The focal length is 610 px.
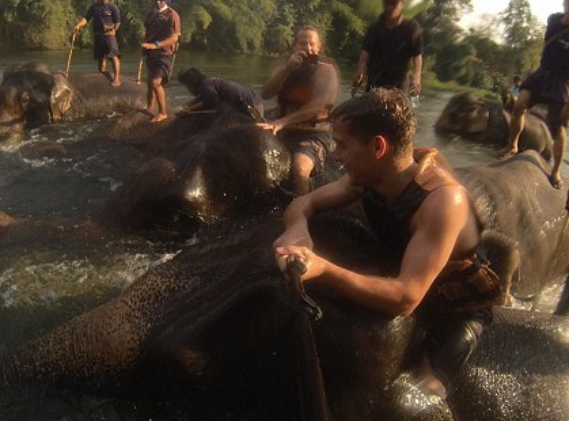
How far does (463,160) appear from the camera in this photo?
1004 centimetres

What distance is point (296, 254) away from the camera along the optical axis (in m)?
2.08

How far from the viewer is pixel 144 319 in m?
2.72

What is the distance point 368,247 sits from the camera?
274 centimetres

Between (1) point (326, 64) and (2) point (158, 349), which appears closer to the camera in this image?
(2) point (158, 349)

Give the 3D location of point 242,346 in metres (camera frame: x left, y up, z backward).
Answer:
(0.18, -0.58, -2.57)

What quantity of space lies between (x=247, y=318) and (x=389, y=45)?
17.7 ft

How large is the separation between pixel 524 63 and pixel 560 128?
26595mm

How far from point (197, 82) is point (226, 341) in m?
4.74

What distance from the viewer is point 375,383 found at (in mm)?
2511

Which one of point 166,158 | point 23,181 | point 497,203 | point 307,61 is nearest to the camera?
point 497,203

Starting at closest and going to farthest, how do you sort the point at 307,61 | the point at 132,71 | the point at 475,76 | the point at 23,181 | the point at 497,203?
the point at 497,203 → the point at 307,61 → the point at 23,181 → the point at 132,71 → the point at 475,76

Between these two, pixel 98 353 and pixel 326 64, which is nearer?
pixel 98 353

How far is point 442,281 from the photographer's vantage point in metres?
2.64

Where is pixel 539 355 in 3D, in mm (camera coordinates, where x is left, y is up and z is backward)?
(-1409, -799, -3325)

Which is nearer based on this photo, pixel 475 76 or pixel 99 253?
pixel 99 253

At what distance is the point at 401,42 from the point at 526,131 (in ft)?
13.0

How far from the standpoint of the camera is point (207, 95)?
261 inches

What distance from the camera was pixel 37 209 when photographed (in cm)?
636

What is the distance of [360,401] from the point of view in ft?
8.30

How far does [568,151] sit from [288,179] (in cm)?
944

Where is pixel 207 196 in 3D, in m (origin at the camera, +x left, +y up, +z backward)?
(0.61, 0.11, -4.84)

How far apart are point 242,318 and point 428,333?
865 mm
